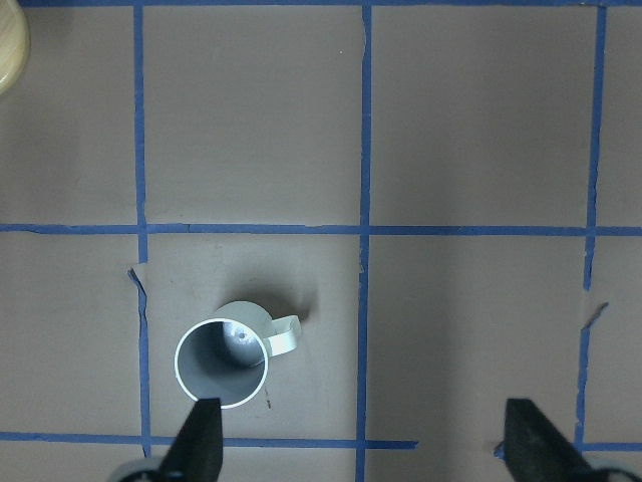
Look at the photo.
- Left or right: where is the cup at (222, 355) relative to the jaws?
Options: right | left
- left
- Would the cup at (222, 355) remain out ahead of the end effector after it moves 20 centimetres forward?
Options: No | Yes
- Yes
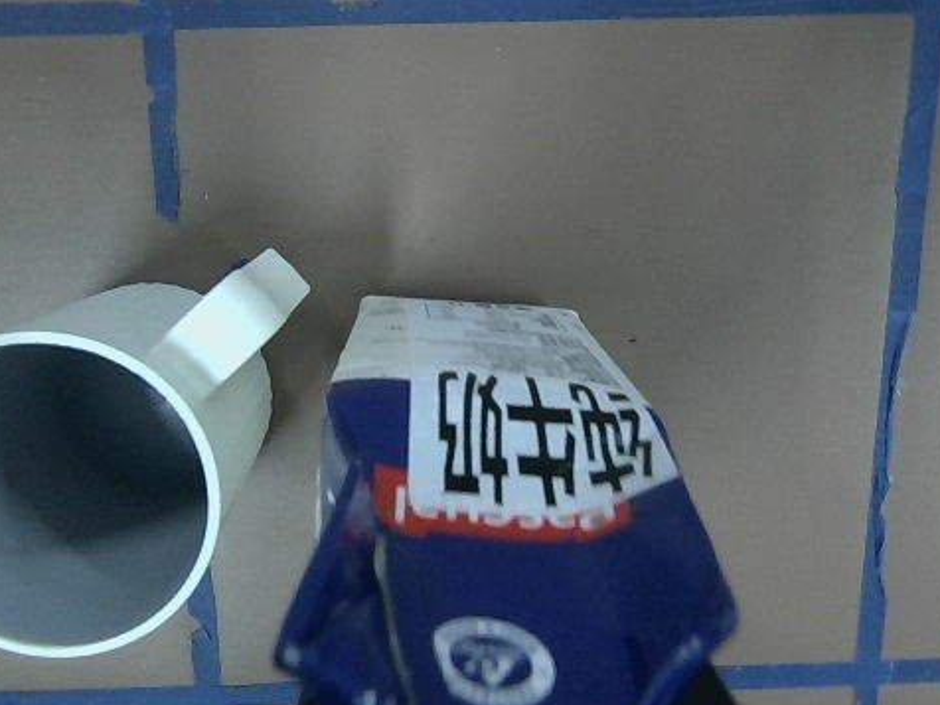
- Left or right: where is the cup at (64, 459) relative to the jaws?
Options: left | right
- left
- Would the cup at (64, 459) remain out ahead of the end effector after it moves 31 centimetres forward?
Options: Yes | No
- No
